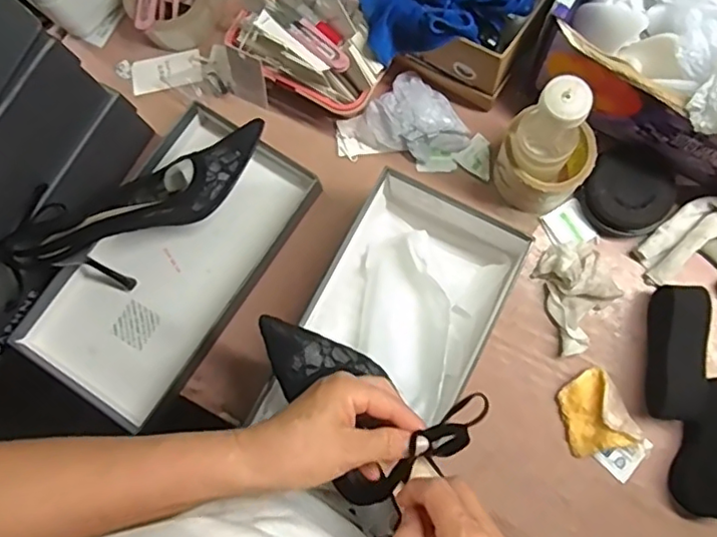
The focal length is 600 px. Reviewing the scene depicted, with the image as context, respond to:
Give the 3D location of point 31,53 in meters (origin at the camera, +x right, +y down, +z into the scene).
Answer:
(-0.260, -0.173, 0.500)

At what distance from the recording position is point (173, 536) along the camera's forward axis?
1.107 ft

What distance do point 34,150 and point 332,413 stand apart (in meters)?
0.363

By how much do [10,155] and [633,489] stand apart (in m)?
0.639

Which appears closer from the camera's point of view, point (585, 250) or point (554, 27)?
point (554, 27)

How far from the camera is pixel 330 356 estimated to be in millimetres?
510

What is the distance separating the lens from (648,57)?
524mm

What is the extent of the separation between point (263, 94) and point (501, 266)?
321 millimetres

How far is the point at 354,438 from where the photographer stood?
40.6 centimetres

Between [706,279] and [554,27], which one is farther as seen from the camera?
[706,279]

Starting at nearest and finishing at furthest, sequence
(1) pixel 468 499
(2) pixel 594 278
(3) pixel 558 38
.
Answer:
(1) pixel 468 499
(3) pixel 558 38
(2) pixel 594 278

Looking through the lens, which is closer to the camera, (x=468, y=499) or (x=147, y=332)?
(x=468, y=499)

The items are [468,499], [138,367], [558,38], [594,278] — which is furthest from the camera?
[138,367]

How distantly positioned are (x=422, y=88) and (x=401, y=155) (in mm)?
75

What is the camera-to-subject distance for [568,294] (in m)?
0.589

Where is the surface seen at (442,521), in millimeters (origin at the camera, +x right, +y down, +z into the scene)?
(53, 156, 379)

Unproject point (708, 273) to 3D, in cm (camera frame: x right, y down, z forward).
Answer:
(36.3, 0.5, 59.5)

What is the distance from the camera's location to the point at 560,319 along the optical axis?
598 millimetres

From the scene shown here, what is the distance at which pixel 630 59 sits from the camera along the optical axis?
53.6 centimetres

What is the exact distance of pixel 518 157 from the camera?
0.551m

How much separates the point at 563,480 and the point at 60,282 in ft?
1.752

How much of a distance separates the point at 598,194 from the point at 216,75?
0.437 meters

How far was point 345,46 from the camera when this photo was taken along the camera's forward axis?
23.07 inches
